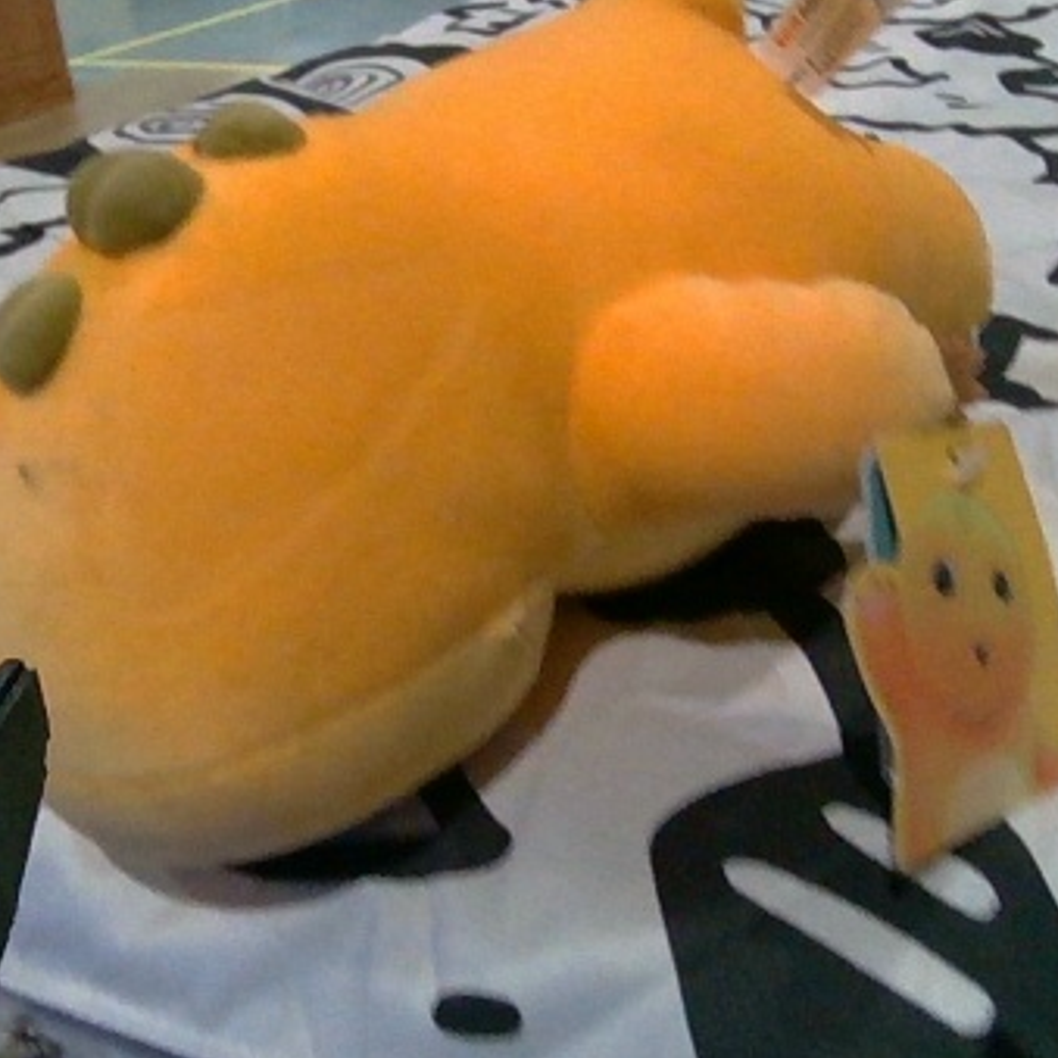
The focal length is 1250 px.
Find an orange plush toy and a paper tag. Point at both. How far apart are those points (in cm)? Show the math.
Orange plush toy: at (407, 388), depth ~ 20.7 cm
Paper tag: at (962, 641), depth ~ 21.2 cm
Offset across the image ~ 10.4 cm
Depth offset = 21.2 - 20.7 = 0.5 cm
Total distance = sqrt(offset across the image**2 + depth offset**2) = sqrt(10.4**2 + 0.5**2) = 10.4 cm
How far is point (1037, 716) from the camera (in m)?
0.224
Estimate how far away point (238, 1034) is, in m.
0.230
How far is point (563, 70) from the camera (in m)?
0.260
